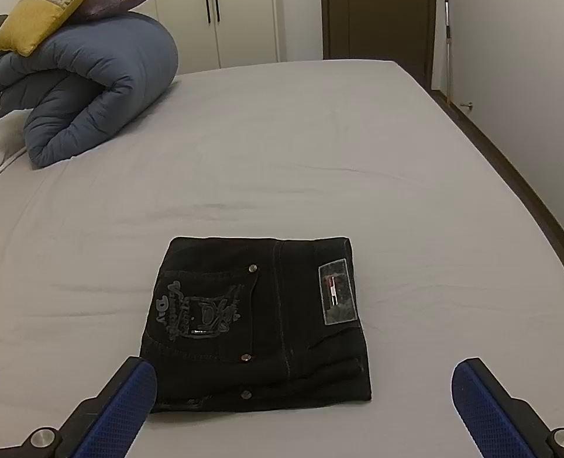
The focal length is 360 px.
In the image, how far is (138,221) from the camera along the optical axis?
593 millimetres

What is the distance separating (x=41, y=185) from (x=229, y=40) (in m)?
2.642

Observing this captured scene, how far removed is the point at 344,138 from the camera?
2.483 feet

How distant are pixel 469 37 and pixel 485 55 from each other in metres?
0.362

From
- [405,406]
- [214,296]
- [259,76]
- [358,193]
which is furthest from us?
[259,76]

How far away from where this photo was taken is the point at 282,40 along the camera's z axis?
121.54 inches

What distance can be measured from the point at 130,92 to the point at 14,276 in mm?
688

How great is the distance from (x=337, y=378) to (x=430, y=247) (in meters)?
0.229

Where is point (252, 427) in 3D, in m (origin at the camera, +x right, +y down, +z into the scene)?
(-0.028, 0.175, 0.290)

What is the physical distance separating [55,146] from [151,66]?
437 mm

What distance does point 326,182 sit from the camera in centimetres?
60.5

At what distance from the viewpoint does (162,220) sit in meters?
0.585

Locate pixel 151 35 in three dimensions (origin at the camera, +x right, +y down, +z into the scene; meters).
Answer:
(-0.533, -0.799, 1.275)

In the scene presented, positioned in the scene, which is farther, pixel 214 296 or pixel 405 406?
pixel 214 296

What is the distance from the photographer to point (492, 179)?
57.4 centimetres

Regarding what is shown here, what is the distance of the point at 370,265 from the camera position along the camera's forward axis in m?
0.428

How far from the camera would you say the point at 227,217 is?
55.6 centimetres

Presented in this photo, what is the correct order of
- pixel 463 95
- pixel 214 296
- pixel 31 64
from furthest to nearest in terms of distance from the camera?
1. pixel 463 95
2. pixel 31 64
3. pixel 214 296

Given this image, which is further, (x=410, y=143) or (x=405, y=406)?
(x=410, y=143)

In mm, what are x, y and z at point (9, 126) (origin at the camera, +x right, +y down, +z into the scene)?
(-1144, -467, 1178)

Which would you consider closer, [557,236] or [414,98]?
[414,98]

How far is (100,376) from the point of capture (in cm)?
35.9

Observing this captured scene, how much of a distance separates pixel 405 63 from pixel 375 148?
128.41 inches
